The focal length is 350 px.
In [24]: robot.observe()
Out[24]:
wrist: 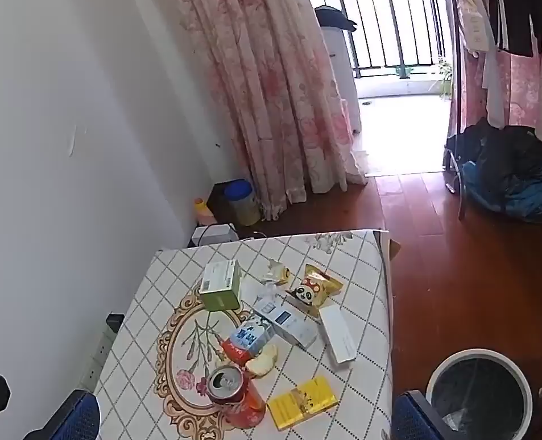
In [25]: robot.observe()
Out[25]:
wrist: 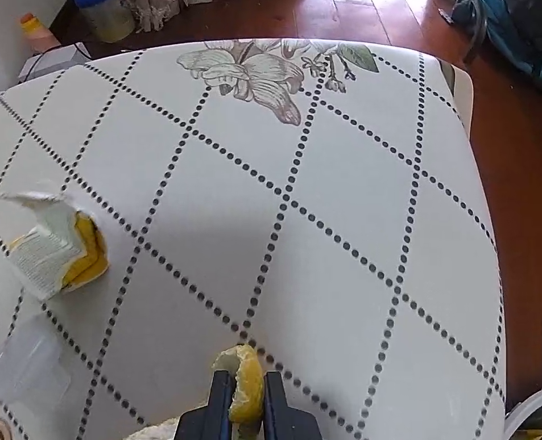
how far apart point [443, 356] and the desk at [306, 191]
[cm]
approximately 9.3 centimeters
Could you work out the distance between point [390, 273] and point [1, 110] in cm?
approximately 26.9 centimeters
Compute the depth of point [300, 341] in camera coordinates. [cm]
approximately 13.1 centimeters
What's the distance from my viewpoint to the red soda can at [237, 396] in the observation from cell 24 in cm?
approximately 40.9 centimeters
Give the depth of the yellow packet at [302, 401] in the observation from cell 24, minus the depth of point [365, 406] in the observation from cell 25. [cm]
35.4 centimeters
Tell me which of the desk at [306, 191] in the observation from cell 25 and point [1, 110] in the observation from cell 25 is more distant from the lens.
point [1, 110] in the observation from cell 25
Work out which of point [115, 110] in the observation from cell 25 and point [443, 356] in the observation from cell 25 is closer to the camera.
point [443, 356] in the observation from cell 25
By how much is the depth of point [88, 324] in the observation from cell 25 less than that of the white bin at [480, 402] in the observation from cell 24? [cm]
52.1 centimeters
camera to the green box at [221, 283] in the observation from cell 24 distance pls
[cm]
approximately 65.7 centimeters
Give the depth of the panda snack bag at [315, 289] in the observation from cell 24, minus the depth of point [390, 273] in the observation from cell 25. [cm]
47.1 centimeters
